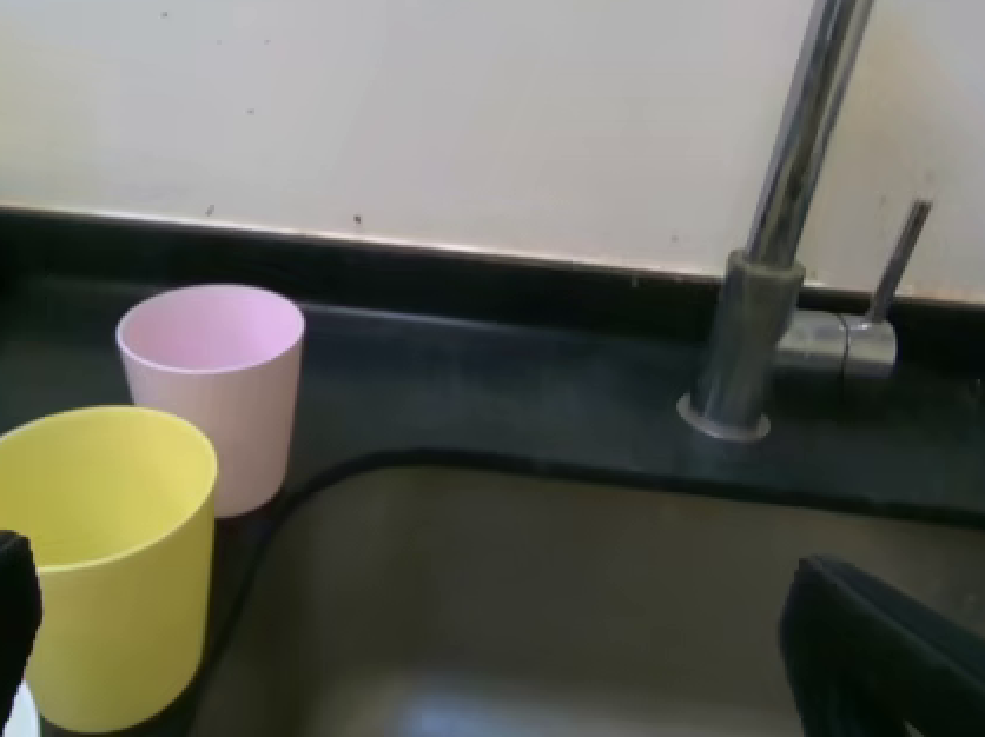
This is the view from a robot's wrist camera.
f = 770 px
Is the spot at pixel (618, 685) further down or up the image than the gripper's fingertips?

In the image, the spot at pixel (618, 685) appears further down.

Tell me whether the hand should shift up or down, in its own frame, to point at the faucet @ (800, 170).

In the gripper's own frame, the vertical direction toward the faucet @ (800, 170) is down.

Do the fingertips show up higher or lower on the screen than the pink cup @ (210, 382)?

The fingertips are lower in the picture.

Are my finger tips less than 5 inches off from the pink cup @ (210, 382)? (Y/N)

N.

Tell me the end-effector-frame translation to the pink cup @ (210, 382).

In the end effector's frame, the offset from the fingertips to the pink cup @ (210, 382) is 8.2 centimetres left, 8.5 centimetres down and 17.2 centimetres forward.

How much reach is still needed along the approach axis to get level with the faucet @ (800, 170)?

Projected onto the approach axis, the distance from the fingertips to the faucet @ (800, 170) comes to 27.5 centimetres.

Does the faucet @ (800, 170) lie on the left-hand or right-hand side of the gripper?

Relative to the end effector, the faucet @ (800, 170) falls on the right.

